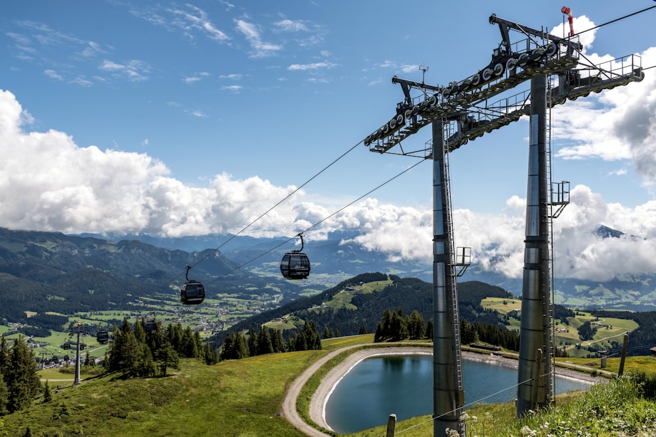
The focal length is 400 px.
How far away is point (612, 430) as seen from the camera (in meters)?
12.1

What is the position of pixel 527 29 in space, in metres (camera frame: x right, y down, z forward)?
(10.12, -9.57, 20.34)

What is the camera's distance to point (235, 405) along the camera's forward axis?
5897 cm

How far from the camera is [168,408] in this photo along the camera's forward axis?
5656 centimetres

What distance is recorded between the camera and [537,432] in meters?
11.9

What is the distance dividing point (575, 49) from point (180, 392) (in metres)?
64.6

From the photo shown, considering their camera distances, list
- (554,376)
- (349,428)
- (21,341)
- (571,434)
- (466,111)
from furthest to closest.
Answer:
(21,341), (349,428), (466,111), (554,376), (571,434)

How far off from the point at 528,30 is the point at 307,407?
191 ft

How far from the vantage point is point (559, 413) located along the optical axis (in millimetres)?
13906

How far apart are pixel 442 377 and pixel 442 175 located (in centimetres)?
1198

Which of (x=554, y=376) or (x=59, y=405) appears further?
(x=59, y=405)

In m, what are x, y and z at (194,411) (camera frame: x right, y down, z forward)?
(-18.67, 27.07, 56.19)

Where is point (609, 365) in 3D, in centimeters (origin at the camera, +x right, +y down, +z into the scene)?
(5030, 2629, 7188)

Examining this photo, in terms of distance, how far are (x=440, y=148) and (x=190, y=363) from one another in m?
72.6

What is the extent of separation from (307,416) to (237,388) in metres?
15.5

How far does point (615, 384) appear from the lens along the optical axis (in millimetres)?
15609

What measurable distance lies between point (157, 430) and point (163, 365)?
19.7 m

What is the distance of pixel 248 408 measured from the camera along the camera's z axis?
5775 cm

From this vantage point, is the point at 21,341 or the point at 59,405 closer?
the point at 59,405

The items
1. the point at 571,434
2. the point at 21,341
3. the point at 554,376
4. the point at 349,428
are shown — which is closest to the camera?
the point at 571,434

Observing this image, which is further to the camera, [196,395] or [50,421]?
[196,395]

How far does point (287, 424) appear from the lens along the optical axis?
5166 cm

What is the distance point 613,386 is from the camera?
15516mm
